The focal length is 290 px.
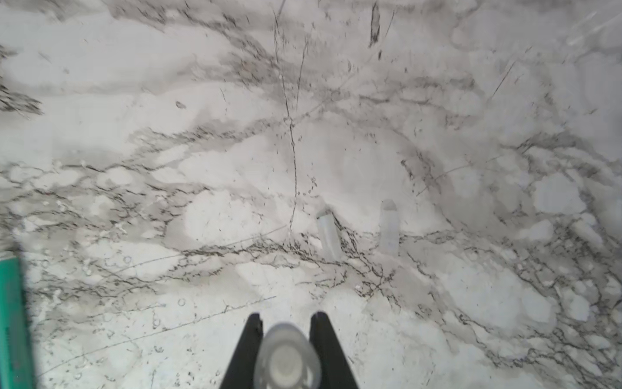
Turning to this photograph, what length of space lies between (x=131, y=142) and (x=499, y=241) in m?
0.343

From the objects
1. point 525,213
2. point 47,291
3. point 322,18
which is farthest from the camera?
point 525,213

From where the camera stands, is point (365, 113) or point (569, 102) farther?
point (569, 102)

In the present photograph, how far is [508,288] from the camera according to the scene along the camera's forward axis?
28.8cm

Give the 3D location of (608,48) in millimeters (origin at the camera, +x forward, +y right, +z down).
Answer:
(339, 334, -155)

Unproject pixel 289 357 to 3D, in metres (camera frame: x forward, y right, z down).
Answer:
(0.076, -0.006, 0.037)

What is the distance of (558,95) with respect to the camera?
0.320 meters

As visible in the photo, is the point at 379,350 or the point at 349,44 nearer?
the point at 379,350

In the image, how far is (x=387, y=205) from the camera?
27.3 centimetres

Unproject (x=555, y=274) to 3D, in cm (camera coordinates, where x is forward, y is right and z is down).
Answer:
(29.9, 22.9, 6.8)

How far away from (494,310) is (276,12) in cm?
32.8

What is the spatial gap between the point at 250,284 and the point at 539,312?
0.867 ft

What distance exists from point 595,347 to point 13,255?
503mm

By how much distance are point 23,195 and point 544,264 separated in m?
0.458

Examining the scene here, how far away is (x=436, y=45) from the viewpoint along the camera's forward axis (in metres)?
0.299

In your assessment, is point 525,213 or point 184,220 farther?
point 525,213

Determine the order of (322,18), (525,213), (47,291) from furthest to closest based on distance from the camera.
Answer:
(525,213)
(322,18)
(47,291)

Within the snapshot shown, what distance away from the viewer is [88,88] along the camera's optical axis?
0.760 ft

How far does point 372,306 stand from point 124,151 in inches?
9.59

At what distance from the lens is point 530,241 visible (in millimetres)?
297

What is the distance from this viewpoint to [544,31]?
1.071 ft

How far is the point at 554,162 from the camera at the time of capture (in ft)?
1.019

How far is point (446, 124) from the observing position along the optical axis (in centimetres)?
29.2
